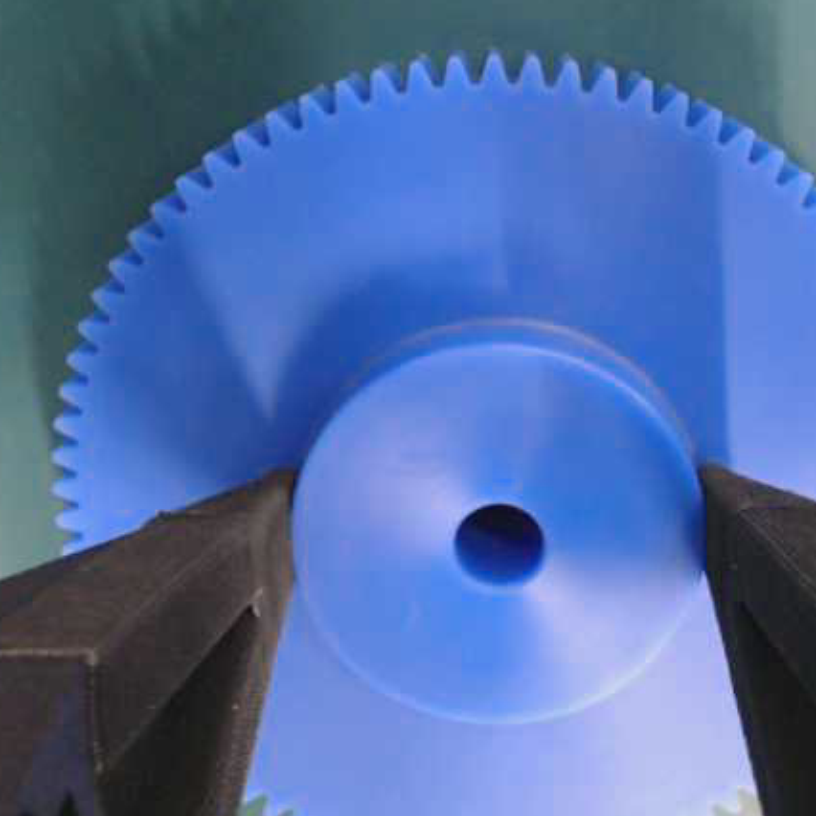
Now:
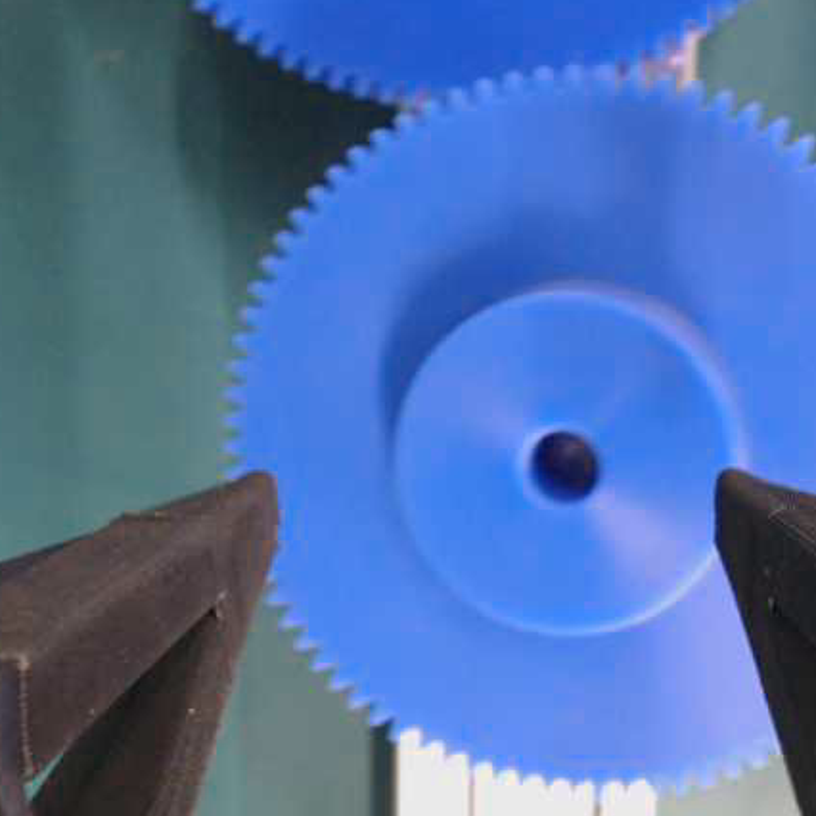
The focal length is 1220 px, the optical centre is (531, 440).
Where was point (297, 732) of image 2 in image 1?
out of view
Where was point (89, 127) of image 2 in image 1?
out of view
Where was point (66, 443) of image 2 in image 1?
out of view
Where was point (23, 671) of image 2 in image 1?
on the gripper
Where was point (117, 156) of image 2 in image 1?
out of view
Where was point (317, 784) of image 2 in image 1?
out of view
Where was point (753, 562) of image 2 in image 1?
on the gripper
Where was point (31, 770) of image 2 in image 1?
on the gripper
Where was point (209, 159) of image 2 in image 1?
out of view
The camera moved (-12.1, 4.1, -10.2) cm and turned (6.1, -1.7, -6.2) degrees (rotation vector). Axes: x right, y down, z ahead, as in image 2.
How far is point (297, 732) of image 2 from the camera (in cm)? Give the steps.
In image 1: out of view, so can't triangulate
Depth ~ 33.4 cm
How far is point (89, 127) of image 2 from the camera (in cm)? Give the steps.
In image 1: out of view, so can't triangulate
Depth ~ 29.6 cm
